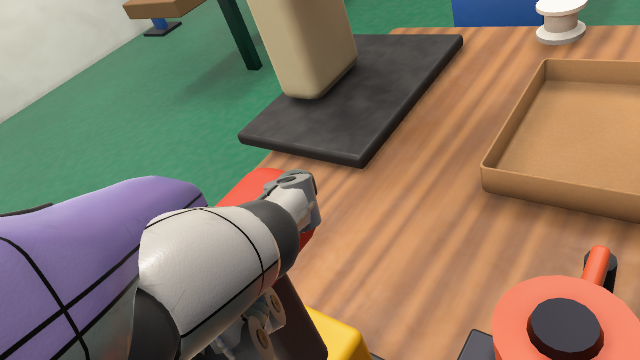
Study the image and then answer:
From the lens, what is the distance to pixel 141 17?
2849 mm

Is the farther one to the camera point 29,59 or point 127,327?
point 29,59

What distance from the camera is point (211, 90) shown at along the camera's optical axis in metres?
3.19

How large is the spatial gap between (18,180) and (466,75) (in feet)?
10.18

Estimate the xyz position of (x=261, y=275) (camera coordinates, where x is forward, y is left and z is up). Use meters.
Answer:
(0.108, 0.014, -0.022)

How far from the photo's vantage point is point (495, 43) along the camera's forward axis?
0.99m

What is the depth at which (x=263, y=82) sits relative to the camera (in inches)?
119.47

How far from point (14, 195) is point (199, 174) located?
136.4 centimetres

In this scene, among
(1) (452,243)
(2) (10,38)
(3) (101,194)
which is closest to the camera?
(3) (101,194)

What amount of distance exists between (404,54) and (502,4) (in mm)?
1527

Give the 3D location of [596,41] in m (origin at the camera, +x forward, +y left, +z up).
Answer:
(0.883, -0.529, 0.265)

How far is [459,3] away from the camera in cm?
236.2

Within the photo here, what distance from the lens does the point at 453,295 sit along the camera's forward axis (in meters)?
0.57

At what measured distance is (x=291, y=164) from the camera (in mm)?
880

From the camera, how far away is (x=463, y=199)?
0.68 metres

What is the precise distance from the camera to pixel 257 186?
240 mm

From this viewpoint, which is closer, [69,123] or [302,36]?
[302,36]

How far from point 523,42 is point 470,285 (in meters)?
0.62

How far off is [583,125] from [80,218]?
78.3 centimetres

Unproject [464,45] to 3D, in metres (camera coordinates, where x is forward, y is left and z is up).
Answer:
(1.024, -0.320, 0.298)

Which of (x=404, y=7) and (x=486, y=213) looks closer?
(x=486, y=213)

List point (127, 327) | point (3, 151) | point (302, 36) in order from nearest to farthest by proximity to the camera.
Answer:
point (127, 327) → point (302, 36) → point (3, 151)

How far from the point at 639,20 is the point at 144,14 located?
270.1 centimetres
